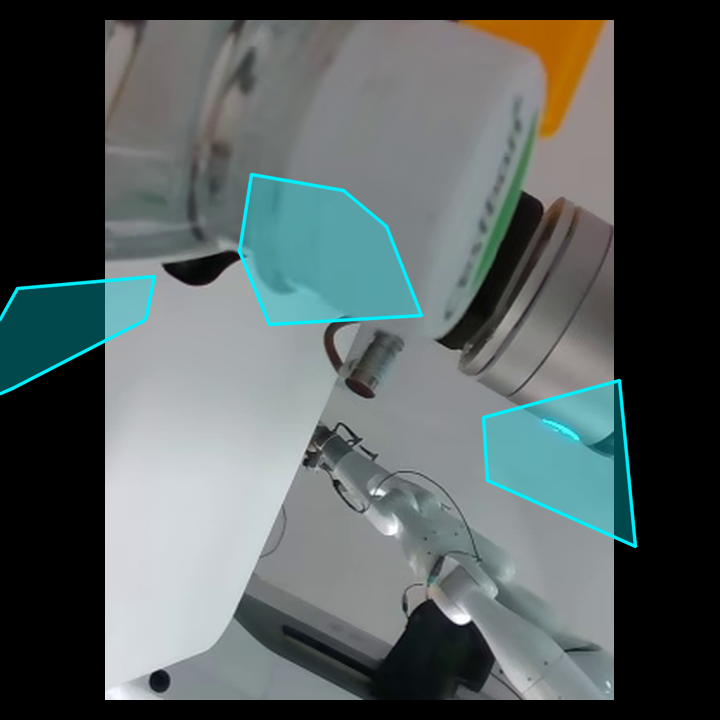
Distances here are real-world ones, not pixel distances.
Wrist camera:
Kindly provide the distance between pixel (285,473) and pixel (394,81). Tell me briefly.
Close to 63.1 centimetres.

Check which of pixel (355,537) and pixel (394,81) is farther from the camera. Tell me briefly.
Pixel (355,537) is the farther one.

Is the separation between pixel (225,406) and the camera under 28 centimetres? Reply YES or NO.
NO

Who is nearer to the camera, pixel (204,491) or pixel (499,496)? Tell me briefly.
Closer: pixel (204,491)

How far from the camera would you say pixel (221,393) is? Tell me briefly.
The camera is 55.4 centimetres from pixel (221,393).

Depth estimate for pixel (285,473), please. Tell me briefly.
About 71.9 centimetres from the camera.

